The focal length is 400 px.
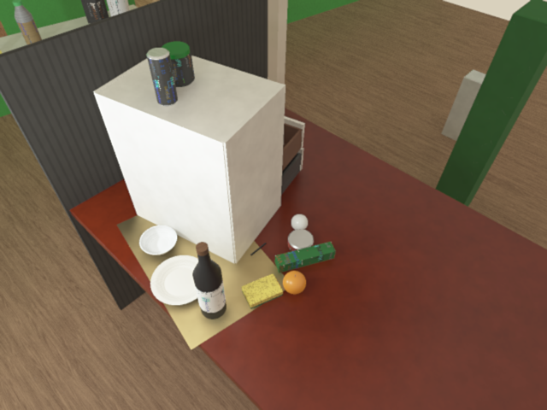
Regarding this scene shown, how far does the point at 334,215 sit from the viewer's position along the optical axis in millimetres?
1445

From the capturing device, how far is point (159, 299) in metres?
1.187

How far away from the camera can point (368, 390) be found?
104.1 centimetres

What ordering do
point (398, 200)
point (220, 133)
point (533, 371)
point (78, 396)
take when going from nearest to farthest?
1. point (220, 133)
2. point (533, 371)
3. point (398, 200)
4. point (78, 396)

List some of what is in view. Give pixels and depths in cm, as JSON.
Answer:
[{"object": "bottle", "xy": [208, 284], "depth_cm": 103.1}, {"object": "can", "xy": [162, 76], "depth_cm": 96.8}, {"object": "plate", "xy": [174, 280], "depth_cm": 124.9}, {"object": "bowl", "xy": [158, 240], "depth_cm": 135.3}]

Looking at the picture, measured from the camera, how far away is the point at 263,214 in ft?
4.435

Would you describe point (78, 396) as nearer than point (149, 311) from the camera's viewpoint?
Yes

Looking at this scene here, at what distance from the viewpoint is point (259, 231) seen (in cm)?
137.6

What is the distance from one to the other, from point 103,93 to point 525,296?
136.1cm

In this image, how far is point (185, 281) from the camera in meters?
1.248

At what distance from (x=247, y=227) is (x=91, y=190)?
2.070 ft

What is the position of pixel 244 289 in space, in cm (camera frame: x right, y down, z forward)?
(-8.6, 25.2, 120.8)

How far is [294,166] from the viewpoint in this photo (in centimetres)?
150.2

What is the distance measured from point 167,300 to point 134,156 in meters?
0.433

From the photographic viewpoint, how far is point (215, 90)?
3.567 ft

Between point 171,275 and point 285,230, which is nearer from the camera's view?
point 171,275

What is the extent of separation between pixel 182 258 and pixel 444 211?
37.18 inches

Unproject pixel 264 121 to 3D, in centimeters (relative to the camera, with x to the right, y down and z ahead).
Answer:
(-2.4, -22.3, 108.0)
